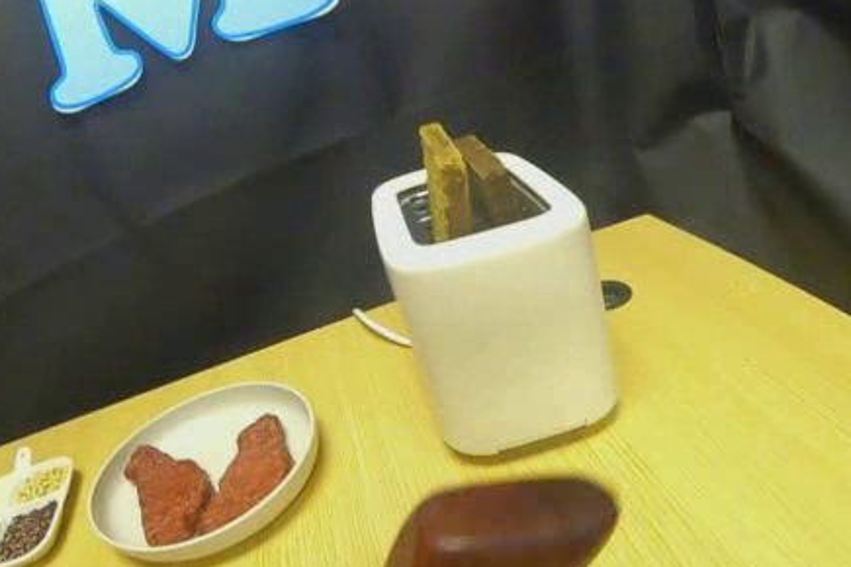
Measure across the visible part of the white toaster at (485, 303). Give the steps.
Real span ≈ 11.3 cm
Endpoints: (406, 328), (594, 269)
Apparent span = sqrt((594 - 406)^2 + (328 - 269)^2) = 197 px
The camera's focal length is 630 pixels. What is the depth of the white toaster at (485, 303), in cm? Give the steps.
Distance from the camera = focal length * real span / apparent span = 630 * 11.3 / 197 = 36.1 cm
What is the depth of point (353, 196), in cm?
74.6
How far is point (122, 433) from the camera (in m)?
0.581
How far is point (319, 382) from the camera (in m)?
0.565
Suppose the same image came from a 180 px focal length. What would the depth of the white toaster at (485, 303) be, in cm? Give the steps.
Distance from the camera = focal length * real span / apparent span = 180 * 11.3 / 197 = 10.3 cm
